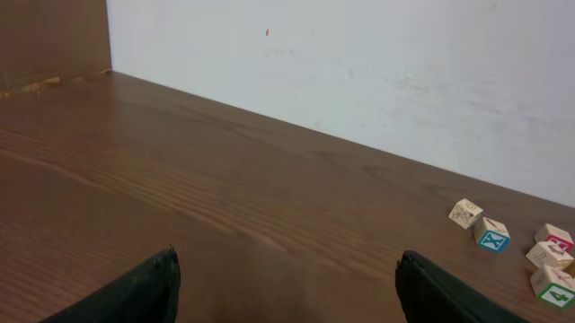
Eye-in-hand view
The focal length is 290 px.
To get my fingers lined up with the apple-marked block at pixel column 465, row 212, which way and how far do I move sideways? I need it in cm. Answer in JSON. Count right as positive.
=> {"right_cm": 26.1}
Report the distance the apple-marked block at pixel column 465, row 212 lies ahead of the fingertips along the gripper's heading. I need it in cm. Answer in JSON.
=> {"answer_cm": 28.2}
